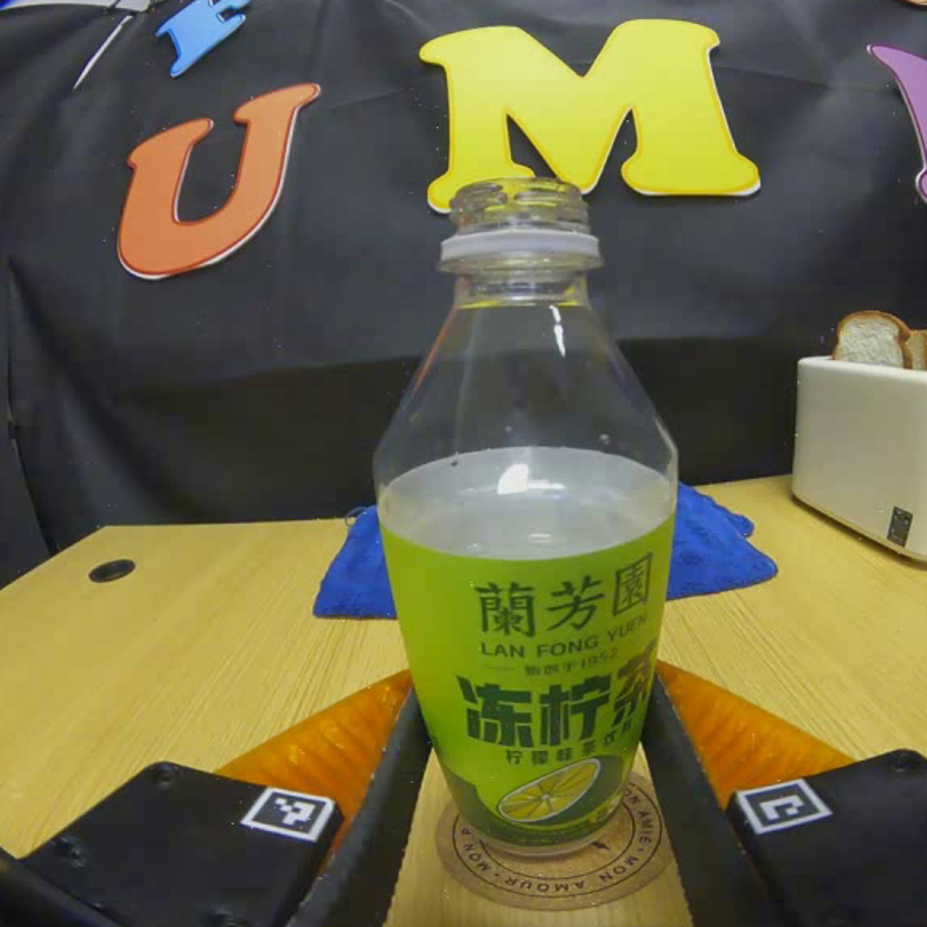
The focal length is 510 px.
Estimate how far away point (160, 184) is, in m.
0.43
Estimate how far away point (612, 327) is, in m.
0.45
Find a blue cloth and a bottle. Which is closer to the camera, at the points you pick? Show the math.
Blue cloth: at (716, 561), depth ≈ 34.1 cm
Bottle: at (524, 465), depth ≈ 8.4 cm
Compare the depths: 8.4 < 34.1
Closer to the camera: bottle
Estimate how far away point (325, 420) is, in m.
0.48
